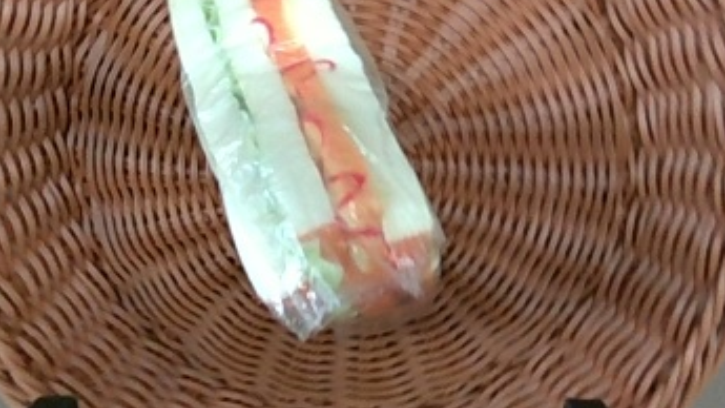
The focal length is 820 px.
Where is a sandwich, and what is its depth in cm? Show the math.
Location: (297, 127)
Opposite edges: (207, 160), (380, 88)
Span in pixels = √((380 − 207)² + (160 − 88)²) = 187 px
Real span ≈ 5.2 cm
Depth = focal length × real span ÷ span in pixels = 820 × 5.2 ÷ 187 = 22.8 cm
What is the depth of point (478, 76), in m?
0.30
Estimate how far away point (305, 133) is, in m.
0.22
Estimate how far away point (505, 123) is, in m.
0.31
